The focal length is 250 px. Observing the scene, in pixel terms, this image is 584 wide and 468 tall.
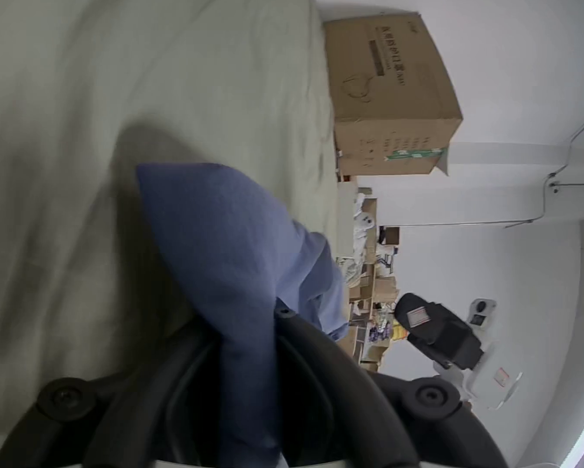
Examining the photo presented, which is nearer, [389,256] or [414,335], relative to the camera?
[414,335]

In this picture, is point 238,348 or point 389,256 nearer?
point 238,348

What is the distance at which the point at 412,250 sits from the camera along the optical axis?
2.88 meters

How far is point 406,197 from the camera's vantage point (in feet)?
8.68

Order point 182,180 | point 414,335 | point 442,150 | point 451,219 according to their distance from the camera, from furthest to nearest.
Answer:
point 451,219, point 442,150, point 414,335, point 182,180

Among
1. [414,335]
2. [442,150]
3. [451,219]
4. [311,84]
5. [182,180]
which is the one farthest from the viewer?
[451,219]

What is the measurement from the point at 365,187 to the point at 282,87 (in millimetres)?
2524

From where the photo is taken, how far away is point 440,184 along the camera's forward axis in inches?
93.89

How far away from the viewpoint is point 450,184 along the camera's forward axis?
2352 mm

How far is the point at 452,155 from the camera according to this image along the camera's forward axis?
189.5 centimetres

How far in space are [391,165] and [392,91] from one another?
404 millimetres

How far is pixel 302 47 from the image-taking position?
1.101 ft

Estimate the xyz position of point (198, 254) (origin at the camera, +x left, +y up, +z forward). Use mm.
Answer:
(30, -7, 75)

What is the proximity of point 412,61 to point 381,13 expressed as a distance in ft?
1.12

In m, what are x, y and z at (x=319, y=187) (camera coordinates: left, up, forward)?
(-0.054, 0.087, 0.465)

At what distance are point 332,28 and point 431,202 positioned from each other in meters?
2.32

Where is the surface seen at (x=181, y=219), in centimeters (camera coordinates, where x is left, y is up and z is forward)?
(3.5, 0.4, 7.3)

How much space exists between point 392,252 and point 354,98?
232.4 centimetres

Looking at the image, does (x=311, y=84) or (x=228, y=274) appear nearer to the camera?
(x=228, y=274)

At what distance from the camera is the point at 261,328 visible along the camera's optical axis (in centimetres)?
8.0

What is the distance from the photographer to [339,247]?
2.947ft

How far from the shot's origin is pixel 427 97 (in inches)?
28.71

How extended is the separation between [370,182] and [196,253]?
8.769ft
